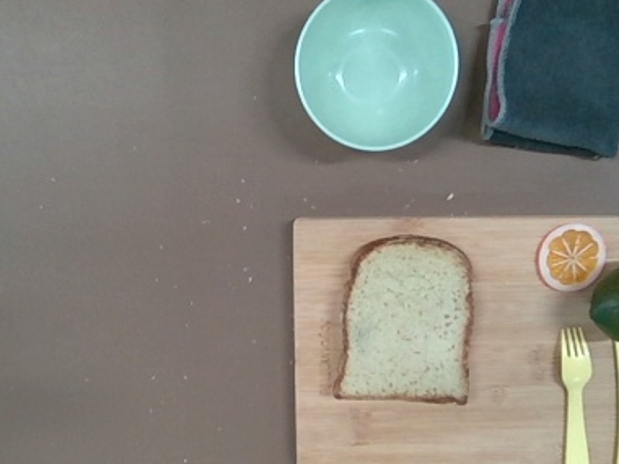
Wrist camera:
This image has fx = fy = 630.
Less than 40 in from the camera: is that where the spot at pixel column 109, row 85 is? Yes.
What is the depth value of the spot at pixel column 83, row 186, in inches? Maybe 21.3 in.
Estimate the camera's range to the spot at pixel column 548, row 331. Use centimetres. I'd say 54.0 cm.
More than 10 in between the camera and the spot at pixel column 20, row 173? Yes.
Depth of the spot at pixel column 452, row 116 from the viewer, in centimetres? Roughly 53.3 cm.
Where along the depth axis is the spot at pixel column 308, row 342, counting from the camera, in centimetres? It's 54.3 cm away.
